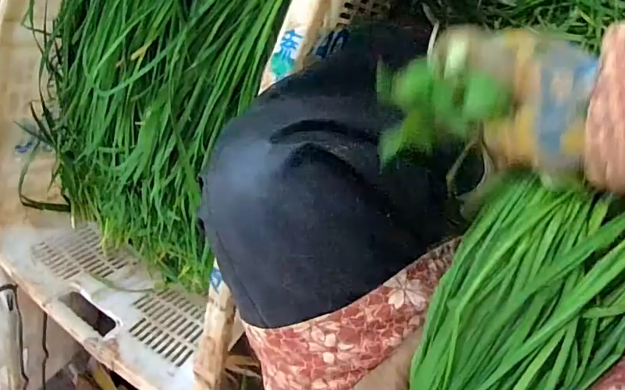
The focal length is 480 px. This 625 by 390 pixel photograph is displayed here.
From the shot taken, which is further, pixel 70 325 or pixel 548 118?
pixel 70 325

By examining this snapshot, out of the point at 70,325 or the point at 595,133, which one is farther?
the point at 70,325

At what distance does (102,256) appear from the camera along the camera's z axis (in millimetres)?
761

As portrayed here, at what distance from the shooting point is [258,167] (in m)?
0.28

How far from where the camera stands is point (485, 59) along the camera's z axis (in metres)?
0.22

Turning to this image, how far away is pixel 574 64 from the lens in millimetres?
207

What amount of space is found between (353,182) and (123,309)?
523 millimetres

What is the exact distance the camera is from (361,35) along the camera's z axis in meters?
0.53

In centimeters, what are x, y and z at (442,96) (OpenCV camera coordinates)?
(6.7, -5.2, 24.0)

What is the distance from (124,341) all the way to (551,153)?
1.942ft

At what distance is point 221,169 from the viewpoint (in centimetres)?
29.5

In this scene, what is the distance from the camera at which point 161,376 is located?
0.58m

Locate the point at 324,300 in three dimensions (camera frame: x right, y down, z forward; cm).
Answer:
(0.6, 6.5, 29.6)

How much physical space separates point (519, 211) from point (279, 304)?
0.527ft

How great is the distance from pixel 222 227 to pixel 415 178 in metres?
0.13

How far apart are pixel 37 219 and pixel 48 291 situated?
0.21 m

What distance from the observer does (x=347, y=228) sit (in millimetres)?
294

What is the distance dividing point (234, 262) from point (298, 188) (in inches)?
2.57

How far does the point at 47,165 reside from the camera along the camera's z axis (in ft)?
2.35

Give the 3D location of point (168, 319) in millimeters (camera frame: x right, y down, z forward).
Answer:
(-225, 182, 683)
